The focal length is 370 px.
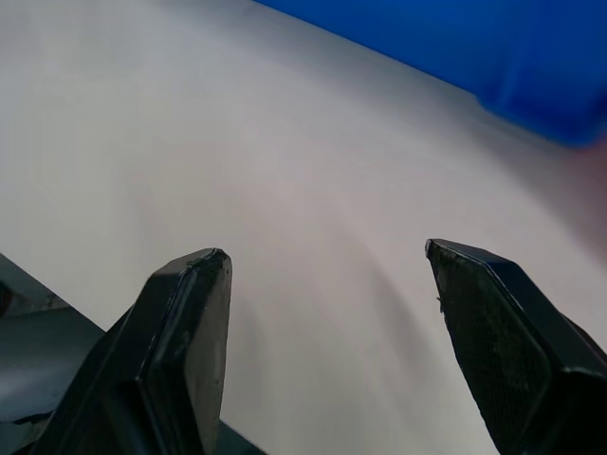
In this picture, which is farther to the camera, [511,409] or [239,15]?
[239,15]

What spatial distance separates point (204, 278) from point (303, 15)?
0.20 metres

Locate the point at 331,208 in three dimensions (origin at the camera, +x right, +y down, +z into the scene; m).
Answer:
(0.013, -0.008, 0.175)

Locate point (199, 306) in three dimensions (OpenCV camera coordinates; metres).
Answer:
(-0.019, 0.015, 0.066)

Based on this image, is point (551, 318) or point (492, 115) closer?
point (551, 318)

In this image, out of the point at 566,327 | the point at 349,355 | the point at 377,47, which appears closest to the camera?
the point at 566,327

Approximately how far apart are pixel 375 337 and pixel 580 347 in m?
0.09

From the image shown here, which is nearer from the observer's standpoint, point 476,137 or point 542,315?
point 542,315

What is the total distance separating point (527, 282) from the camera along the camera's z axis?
0.220 ft

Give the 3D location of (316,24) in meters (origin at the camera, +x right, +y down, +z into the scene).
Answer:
(0.007, -0.119, 0.219)

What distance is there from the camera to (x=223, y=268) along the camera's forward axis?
0.280ft

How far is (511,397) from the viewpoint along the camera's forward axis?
0.06m

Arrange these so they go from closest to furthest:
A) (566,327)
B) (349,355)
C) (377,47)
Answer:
(566,327) → (349,355) → (377,47)

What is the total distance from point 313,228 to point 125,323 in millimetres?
117

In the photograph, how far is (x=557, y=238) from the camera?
0.488ft

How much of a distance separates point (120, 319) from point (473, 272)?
0.220 ft

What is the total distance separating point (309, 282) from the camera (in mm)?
161

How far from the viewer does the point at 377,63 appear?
0.661 ft

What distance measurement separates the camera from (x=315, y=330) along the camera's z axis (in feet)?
0.48

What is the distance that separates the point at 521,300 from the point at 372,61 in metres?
0.17

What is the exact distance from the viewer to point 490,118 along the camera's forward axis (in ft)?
0.57

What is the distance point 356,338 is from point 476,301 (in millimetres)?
75

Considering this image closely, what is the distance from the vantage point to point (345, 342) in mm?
142
